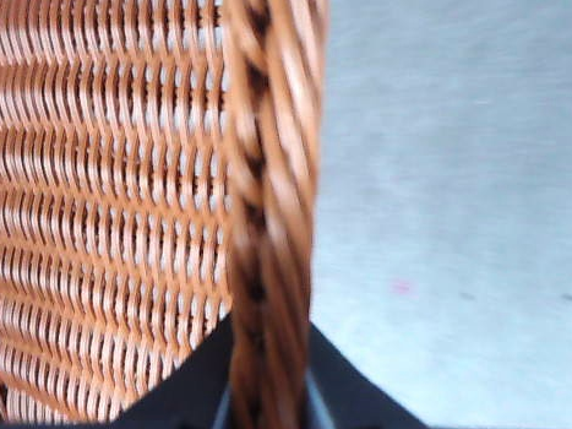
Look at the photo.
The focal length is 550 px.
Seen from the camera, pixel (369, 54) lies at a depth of 354 millimeters.
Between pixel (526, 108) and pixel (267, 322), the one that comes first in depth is pixel (267, 322).
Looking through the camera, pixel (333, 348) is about 108 millimeters away.
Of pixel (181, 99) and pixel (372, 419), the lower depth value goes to pixel (372, 419).
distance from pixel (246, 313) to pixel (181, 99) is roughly 102 millimeters
